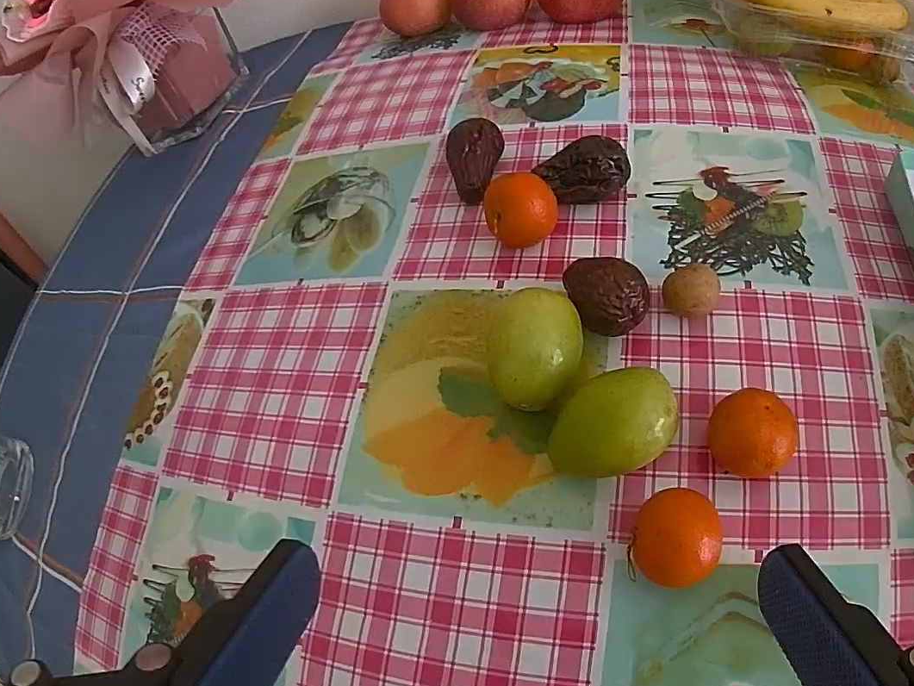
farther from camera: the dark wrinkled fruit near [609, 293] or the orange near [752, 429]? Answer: dark wrinkled fruit
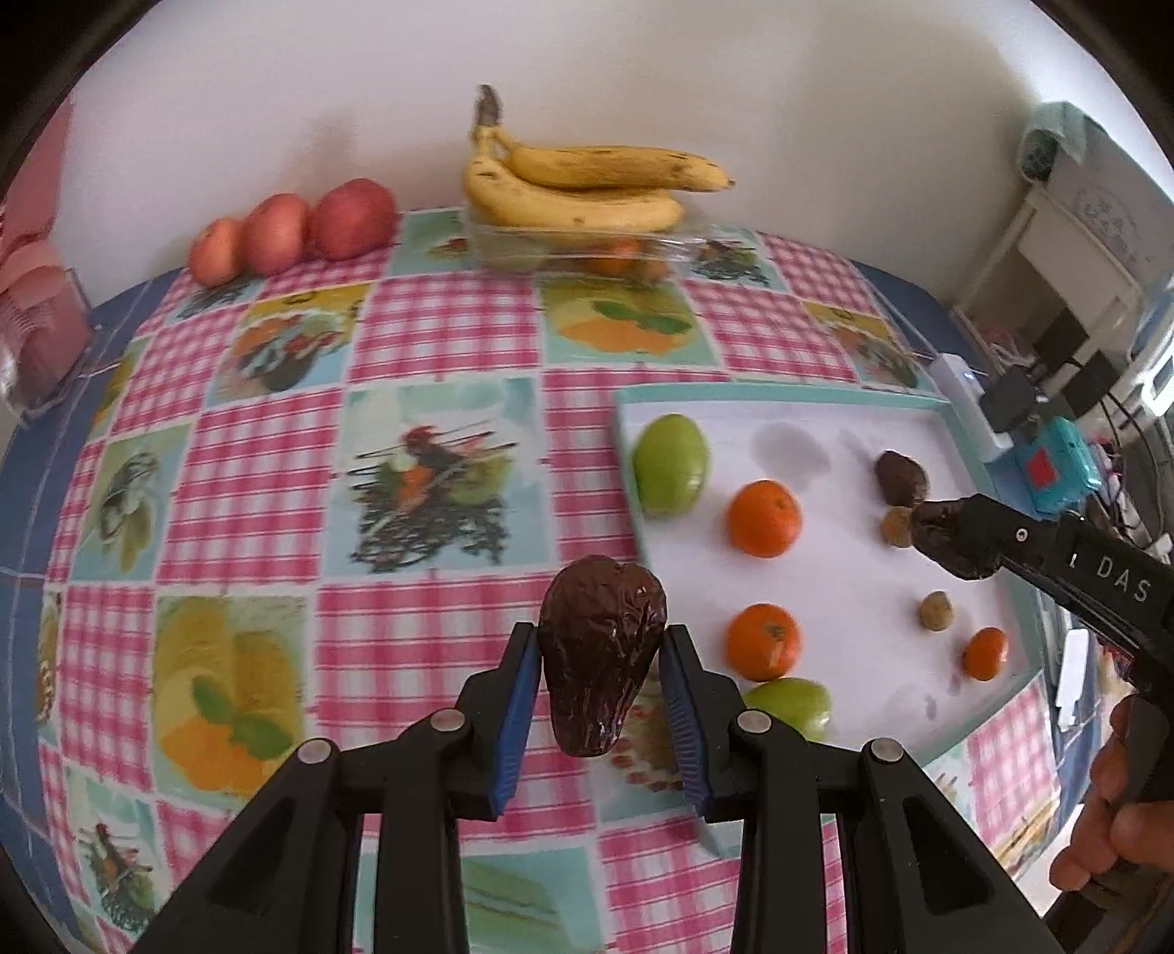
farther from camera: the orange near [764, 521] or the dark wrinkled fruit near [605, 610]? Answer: orange
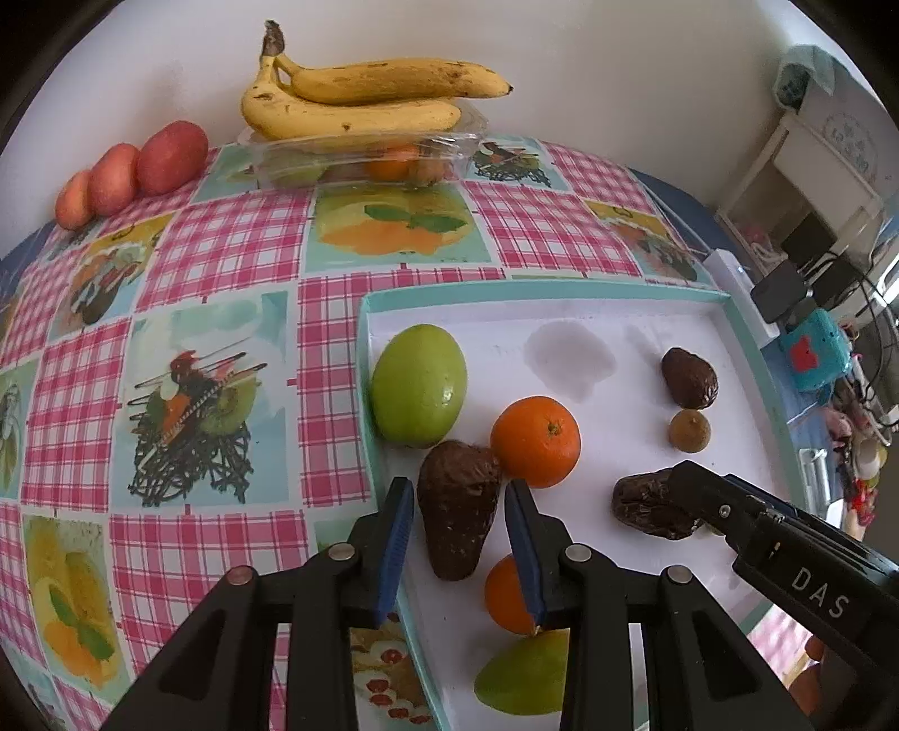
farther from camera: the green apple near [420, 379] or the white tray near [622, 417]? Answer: white tray
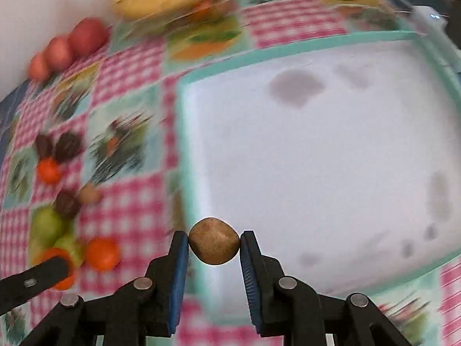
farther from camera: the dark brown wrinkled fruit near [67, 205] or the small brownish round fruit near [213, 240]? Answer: dark brown wrinkled fruit
